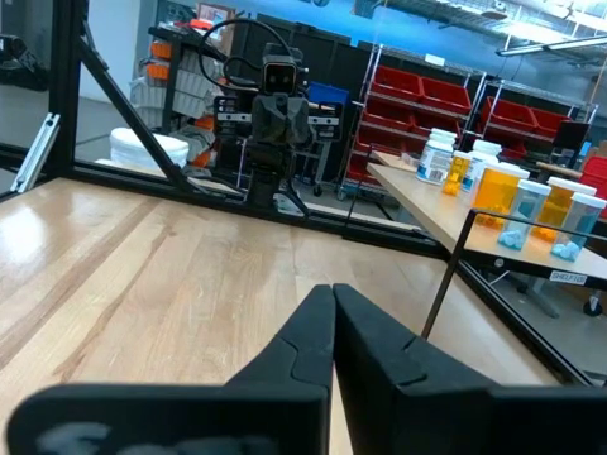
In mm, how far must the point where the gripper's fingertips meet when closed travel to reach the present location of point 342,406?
273

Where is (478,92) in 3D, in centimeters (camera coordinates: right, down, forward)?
(185.9, -143.2, 440.6)

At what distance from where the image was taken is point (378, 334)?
7.5 centimetres

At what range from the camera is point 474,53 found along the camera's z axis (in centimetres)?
455.8

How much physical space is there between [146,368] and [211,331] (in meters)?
0.081

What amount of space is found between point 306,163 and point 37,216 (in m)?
4.179

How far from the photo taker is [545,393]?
0.115 ft

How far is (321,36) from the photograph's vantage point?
427.0 cm

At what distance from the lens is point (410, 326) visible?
0.510 meters

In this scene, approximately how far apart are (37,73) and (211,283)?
54.7 centimetres

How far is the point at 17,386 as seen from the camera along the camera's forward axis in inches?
11.03

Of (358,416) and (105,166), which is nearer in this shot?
(358,416)

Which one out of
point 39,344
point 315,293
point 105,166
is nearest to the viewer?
point 315,293

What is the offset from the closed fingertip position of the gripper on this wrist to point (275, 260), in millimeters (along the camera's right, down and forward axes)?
(-49, 30, 485)

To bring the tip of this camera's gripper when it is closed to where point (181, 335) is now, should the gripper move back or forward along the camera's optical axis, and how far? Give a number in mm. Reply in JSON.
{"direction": "forward", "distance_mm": 272}

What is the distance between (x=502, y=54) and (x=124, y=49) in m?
4.093

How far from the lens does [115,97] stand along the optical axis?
26.42 inches

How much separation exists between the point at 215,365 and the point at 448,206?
1.098 feet

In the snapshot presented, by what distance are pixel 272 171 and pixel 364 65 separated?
3.997 metres

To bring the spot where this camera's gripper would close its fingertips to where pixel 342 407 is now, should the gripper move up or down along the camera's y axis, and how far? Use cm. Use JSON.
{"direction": "down", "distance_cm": 13.3}

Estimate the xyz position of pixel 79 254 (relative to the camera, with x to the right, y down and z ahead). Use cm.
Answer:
(-26.6, 3.2, 47.4)

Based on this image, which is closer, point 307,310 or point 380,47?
point 307,310

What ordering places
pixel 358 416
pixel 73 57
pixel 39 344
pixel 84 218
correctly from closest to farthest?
pixel 358 416, pixel 39 344, pixel 84 218, pixel 73 57

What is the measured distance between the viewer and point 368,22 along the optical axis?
14.564ft

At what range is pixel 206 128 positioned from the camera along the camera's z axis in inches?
124.22

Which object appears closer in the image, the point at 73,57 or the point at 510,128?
the point at 73,57

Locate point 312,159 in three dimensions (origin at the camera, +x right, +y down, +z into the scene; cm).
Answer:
(10.2, -76.5, 466.1)
